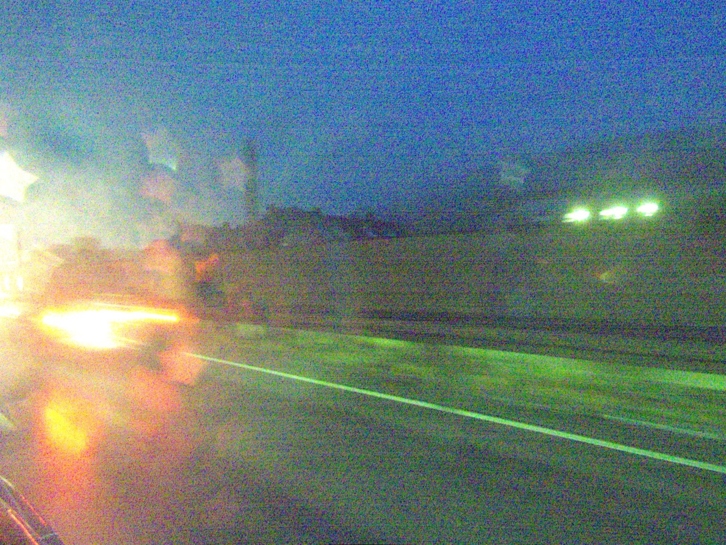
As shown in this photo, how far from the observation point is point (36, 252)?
76.5ft

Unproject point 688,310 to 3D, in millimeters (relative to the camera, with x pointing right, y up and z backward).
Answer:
(3874, -437, -5333)

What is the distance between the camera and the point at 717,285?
5.13 m

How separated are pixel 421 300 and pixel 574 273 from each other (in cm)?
258

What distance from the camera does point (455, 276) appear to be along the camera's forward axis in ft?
24.2

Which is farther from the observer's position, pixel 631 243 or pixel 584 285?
pixel 584 285

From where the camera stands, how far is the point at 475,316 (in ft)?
23.4

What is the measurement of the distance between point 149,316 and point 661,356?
659cm

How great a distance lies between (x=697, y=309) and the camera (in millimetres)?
5273

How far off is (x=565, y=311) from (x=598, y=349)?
1.36 metres

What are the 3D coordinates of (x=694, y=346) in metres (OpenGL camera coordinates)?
(3.28, -0.72, -4.44)

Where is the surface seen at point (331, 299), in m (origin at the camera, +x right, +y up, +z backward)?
(-0.66, -0.54, -9.46)

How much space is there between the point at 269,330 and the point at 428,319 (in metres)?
4.47

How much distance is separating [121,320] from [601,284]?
664cm

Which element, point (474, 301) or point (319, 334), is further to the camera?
point (319, 334)

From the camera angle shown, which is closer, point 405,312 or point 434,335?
point 434,335

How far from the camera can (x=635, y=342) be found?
15.5 feet

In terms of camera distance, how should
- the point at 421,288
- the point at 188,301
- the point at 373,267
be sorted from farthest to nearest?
the point at 373,267, the point at 421,288, the point at 188,301

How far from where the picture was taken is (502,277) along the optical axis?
689 centimetres

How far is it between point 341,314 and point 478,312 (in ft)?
10.2

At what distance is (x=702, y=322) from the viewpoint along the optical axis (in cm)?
522

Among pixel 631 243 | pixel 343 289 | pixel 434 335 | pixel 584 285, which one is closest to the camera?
pixel 631 243

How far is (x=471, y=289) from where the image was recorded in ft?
23.7
